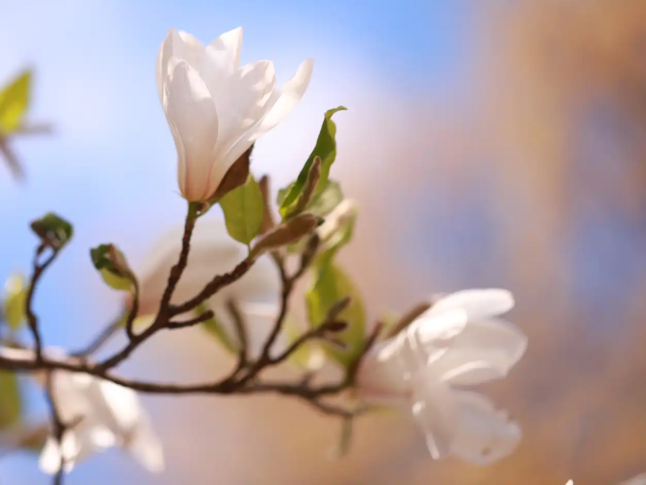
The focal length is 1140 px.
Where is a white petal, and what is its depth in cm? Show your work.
Location: (191, 127)
Edge pixels: (181, 60), (201, 200)
Size in pixels = sqrt((201 - 181)**2 + (200 - 60)**2) = 141 px
Actual size ~ 5.6 cm
Depth = focal length * actual size / size in pixels = 1140 * 5.6 / 141 = 45.3 cm
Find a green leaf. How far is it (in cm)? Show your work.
Location: (326, 159)
Edge pixels: (284, 217), (344, 108)
Size in pixels = sqrt((344 - 284)**2 + (217 - 108)**2) = 124 px
Actual size ~ 5.1 cm
Depth = focal length * actual size / size in pixels = 1140 * 5.1 / 124 = 46.9 cm
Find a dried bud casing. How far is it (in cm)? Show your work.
Location: (287, 233)
Edge pixels: (252, 251), (319, 217)
Size in pixels = sqrt((319 - 252)**2 + (251 - 217)**2) = 75 px
Actual size ~ 3.1 cm
Depth = focal length * actual size / size in pixels = 1140 * 3.1 / 75 = 47.1 cm
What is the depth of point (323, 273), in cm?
59.3
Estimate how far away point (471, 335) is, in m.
0.546
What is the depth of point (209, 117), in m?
0.457
